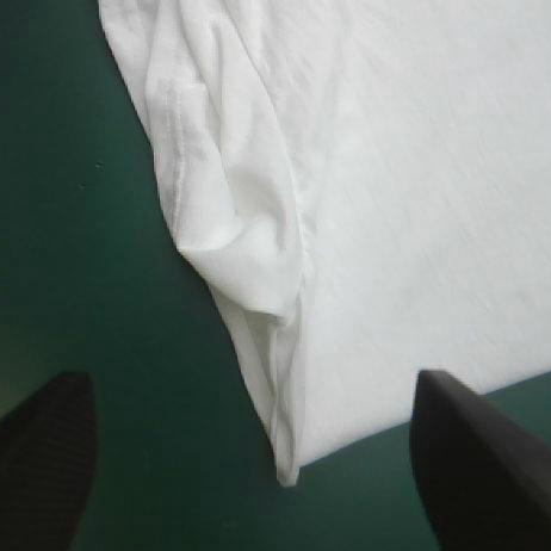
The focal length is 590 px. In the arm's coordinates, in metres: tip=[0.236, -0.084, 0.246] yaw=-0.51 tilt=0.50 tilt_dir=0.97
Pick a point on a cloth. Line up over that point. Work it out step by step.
Cloth: pixel (398, 179)
Spot straight below the gripper: (240, 370)
Offset right in the image: about 0.084 m
Offset up in the image: about 0.095 m
Image right, in the arm's axes = (cos(yaw), sin(yaw)) = (cos(-0.51), sin(-0.51)) = (0.873, -0.488)
Image up, in the arm's axes = (-sin(yaw), cos(yaw)) = (0.488, 0.873)
Move = offset right * image right + offset up * image up = 0.084 * (0.873, -0.488) + 0.095 * (0.488, 0.873) = (0.120, 0.042) m
Target = tip + move = (0.236, -0.084) + (0.120, 0.042) = (0.356, -0.042) m
Distance to move = sqrt(0.120^2 + 0.042^2) = 0.127 m
Lined up to begin with (within 0.02 m)? 0.127 >= 0.02, so no
